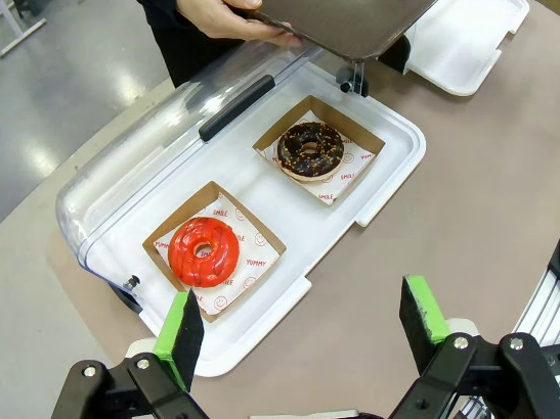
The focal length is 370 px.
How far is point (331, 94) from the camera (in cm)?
57.6
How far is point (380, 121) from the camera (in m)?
0.548
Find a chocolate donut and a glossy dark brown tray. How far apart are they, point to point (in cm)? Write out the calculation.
Chocolate donut: at (310, 147), depth ≈ 51.5 cm
Glossy dark brown tray: at (351, 4), depth ≈ 39.6 cm
Offset across the image ≈ 16.6 cm
Depth offset = 51.5 - 39.6 = 11.9 cm
Total distance = √(offset across the image² + depth offset²) = √(16.6² + 11.9²) = 20.4 cm
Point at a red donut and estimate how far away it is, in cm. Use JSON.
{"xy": [200, 271], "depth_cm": 42.6}
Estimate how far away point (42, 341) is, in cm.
111.7
